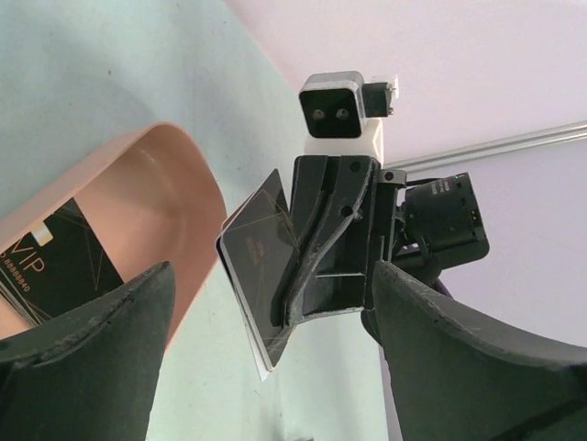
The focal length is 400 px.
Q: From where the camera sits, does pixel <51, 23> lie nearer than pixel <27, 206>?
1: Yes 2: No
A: 2
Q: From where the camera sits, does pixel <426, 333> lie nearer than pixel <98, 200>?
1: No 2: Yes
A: 2
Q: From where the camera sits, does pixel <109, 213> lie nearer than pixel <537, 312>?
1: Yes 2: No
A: 1
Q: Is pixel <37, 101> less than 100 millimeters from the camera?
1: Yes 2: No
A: 2
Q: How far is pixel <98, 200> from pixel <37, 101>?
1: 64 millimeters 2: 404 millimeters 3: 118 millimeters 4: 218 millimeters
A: 1
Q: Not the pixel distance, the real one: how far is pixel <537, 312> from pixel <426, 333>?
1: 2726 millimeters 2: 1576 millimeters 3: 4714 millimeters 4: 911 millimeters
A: 4
